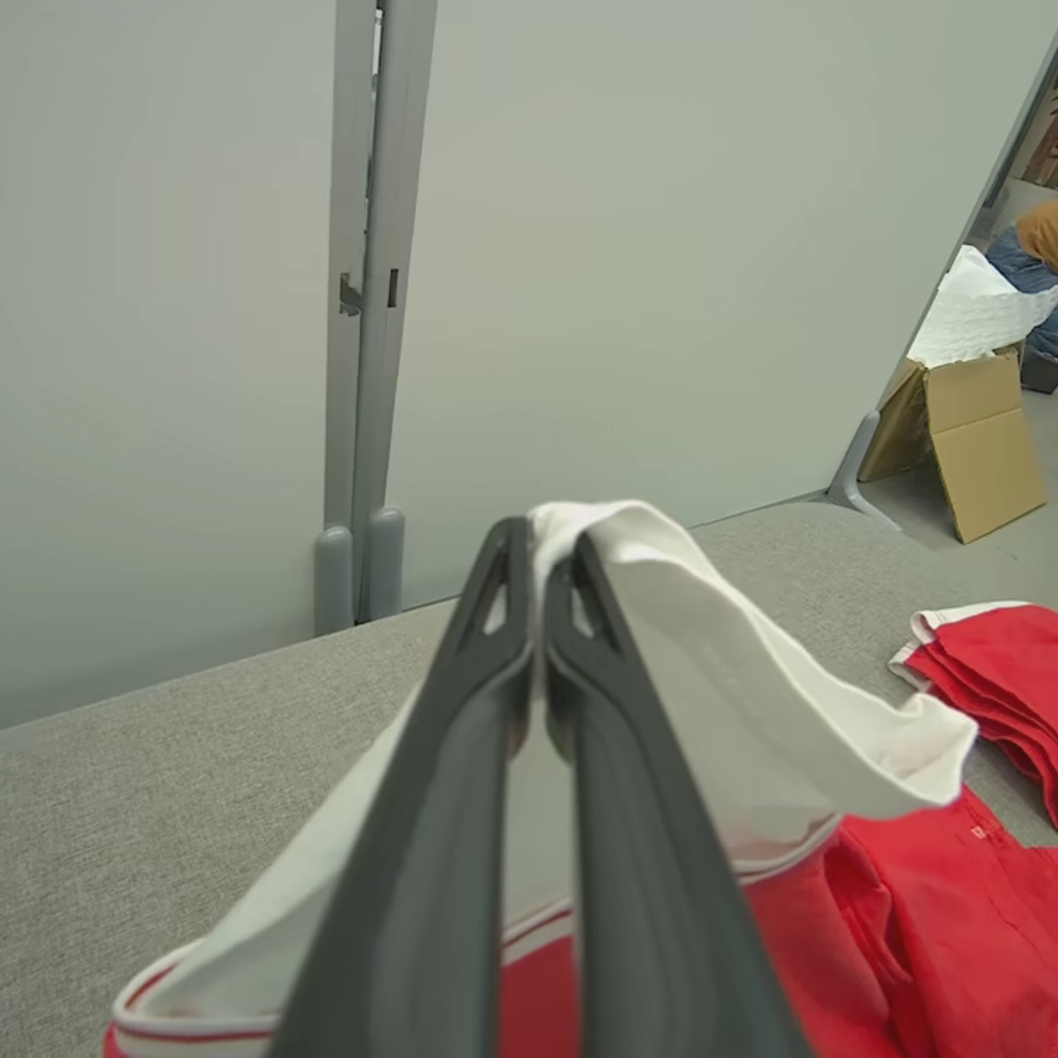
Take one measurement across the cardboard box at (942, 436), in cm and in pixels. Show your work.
Actual size ≈ 27.8 cm
Opposite edges: (930, 369), (961, 541)
Size in the image = √((961 − 930)² + (541 − 369)²) = 175 px
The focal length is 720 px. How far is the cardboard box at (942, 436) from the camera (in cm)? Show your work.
Distance from the camera = focal length × actual size / size in the image = 720 × 27.8 / 175 = 114.4 cm
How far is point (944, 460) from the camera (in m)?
1.129
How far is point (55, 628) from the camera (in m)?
0.523
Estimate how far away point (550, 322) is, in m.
0.620
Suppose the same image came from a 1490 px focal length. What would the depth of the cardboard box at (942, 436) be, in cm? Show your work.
Distance from the camera = focal length × actual size / size in the image = 1490 × 27.8 / 175 = 236.7 cm
